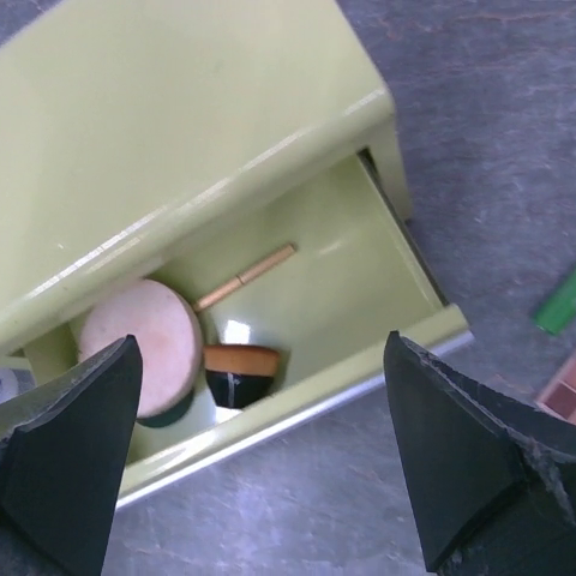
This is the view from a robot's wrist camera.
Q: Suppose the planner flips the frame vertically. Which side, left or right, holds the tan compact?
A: Left.
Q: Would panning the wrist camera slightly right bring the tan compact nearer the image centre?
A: No.
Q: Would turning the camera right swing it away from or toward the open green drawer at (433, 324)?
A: Toward.
